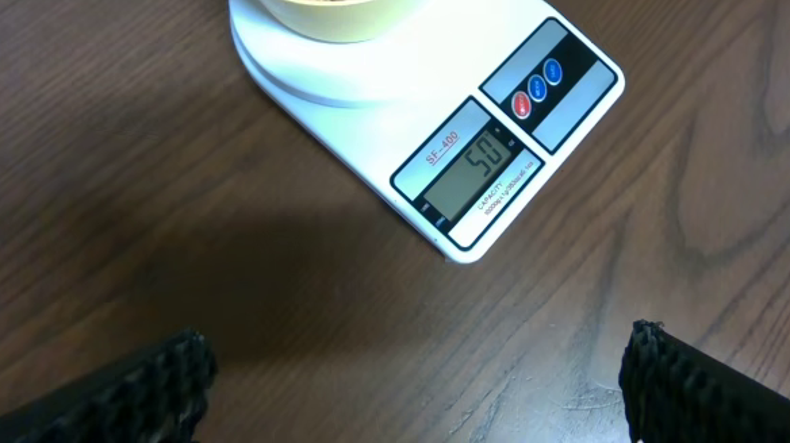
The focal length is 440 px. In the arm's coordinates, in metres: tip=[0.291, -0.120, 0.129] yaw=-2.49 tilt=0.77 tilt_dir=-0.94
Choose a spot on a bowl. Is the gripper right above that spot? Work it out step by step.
Bowl: pixel (346, 22)
Where the gripper would land: (412, 347)
Offset right in the picture ~ -0.034 m
Offset up in the picture ~ 0.149 m
Picture right, in the arm's axes = (cos(yaw), sin(yaw)) = (cos(-2.49), sin(-2.49)) = (-0.795, -0.606)
Picture up, in the arm's axes = (-sin(yaw), cos(yaw)) = (0.606, -0.795)
Move = offset right * picture right + offset up * picture up = -0.034 * (-0.795, -0.606) + 0.149 * (0.606, -0.795) = (0.117, -0.098) m
Target = tip + move = (0.291, -0.120) + (0.117, -0.098) = (0.408, -0.218) m
Distance to move = sqrt(0.117**2 + (-0.098)**2) = 0.153 m
Lined up (within 0.02 m)? 0.153 >= 0.02, so no
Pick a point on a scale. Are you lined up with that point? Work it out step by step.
Scale: pixel (452, 106)
Where the gripper would land: (412, 347)
Offset right in the picture ~ 0.020 m
Offset up in the picture ~ 0.125 m
Picture right, in the arm's axes = (cos(yaw), sin(yaw)) = (cos(-2.49), sin(-2.49)) = (-0.795, -0.606)
Picture up, in the arm's axes = (-sin(yaw), cos(yaw)) = (0.606, -0.795)
Move = offset right * picture right + offset up * picture up = 0.020 * (-0.795, -0.606) + 0.125 * (0.606, -0.795) = (0.060, -0.111) m
Target = tip + move = (0.291, -0.120) + (0.060, -0.111) = (0.351, -0.231) m
Distance to move = sqrt(0.060**2 + (-0.111)**2) = 0.126 m
Lined up (within 0.02 m)? 0.126 >= 0.02, so no
